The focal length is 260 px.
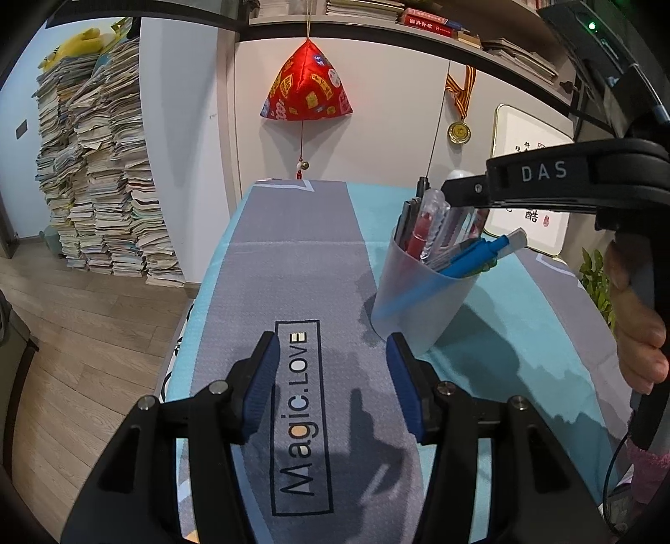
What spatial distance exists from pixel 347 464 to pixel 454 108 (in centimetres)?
73.1

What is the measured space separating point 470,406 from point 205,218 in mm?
742

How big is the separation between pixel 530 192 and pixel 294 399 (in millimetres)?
187

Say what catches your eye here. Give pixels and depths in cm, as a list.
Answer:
- red hanging ornament [306,88]: 36.7 cm
- medal [459,132]: 54.4 cm
- translucent pen cup [422,300]: 16.3 cm

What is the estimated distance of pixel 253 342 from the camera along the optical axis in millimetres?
202

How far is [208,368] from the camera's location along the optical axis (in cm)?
17.7

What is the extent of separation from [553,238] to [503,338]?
281mm

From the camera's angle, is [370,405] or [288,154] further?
[288,154]

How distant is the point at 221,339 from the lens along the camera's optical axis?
20.0 centimetres

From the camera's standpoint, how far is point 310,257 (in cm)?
28.8

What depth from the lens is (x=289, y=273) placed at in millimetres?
266

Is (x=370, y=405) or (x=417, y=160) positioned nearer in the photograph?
(x=370, y=405)

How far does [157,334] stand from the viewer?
2.375ft

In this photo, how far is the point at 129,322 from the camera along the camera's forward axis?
0.730m

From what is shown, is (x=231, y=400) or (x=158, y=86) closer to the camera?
(x=231, y=400)

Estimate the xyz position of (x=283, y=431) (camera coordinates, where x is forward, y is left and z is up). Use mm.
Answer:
(150, 37, -109)

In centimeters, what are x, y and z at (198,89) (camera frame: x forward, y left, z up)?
(40.9, 31.3, 41.7)

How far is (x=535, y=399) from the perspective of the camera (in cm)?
16.8
